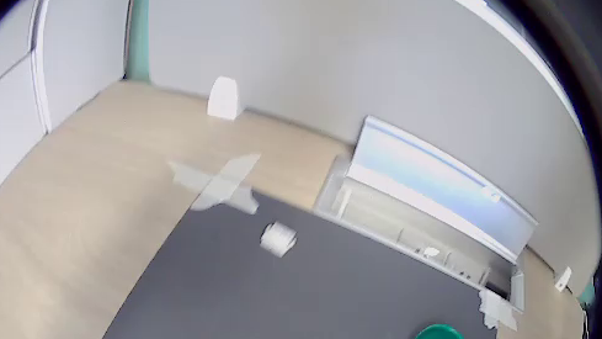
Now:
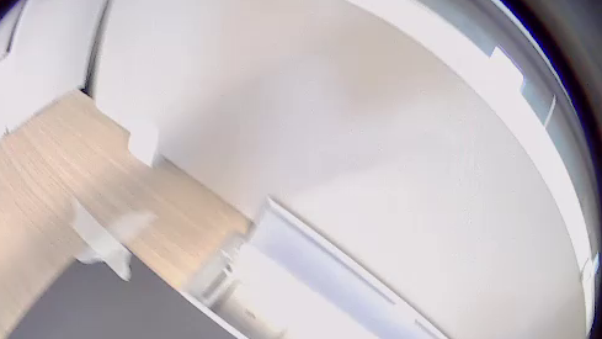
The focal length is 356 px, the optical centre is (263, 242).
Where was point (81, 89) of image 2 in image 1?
[123, 78]
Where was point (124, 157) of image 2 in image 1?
[205, 117]
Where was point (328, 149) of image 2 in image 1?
[403, 64]
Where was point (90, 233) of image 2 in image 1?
[198, 183]
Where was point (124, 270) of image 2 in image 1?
[251, 204]
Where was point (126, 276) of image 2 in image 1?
[253, 210]
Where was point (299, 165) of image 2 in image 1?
[384, 82]
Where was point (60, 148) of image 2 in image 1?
[128, 125]
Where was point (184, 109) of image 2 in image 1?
[263, 57]
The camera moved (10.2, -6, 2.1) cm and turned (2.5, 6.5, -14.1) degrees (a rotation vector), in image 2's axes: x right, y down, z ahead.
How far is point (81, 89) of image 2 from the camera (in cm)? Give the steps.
Match in image 1: (123, 78)
Lens distortion: too large to triangulate
Depth ≈ 50.2 cm
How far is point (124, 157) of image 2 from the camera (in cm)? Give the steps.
Match in image 1: (205, 117)
Lens distortion: too large to triangulate
Depth ≈ 43.7 cm
